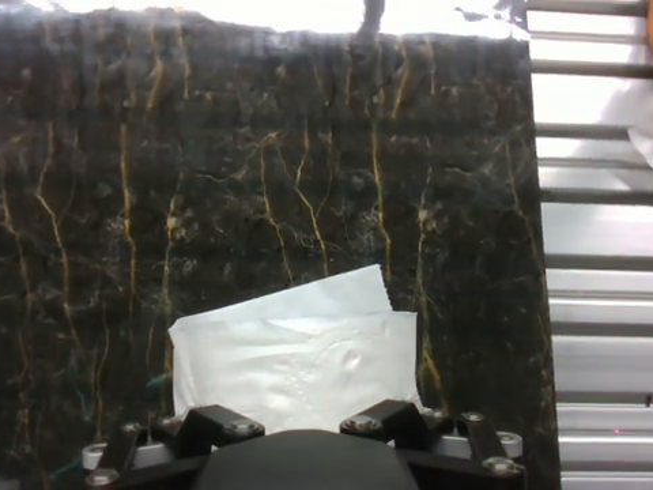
### Next, the distance between the surface at (567, 430) and the surface at (389, 129). Measure in millimeters.
197 mm.

### Not the pixel distance, the real one: how far is the surface at (15, 119) from the surface at (532, 443)? Measure in millimeters.
339 mm.

### How far is the surface at (359, 242) to the surface at (452, 169)? Measure in millimeters.
69 mm.

### Could you estimate how far the surface at (567, 430) is from the camera? Measure in millimeters.
350 mm.

### At what distance from the camera does the surface at (359, 242) appear? Measure in millimeters.
348 mm.

### Depth estimate for the surface at (15, 119), please. Measure in millimeters.
340 mm.

### is the surface at (389, 129) closer than 590 mm to the camera
Yes.

### Find the depth of the surface at (532, 443). Measure in millimeters.
345 mm.

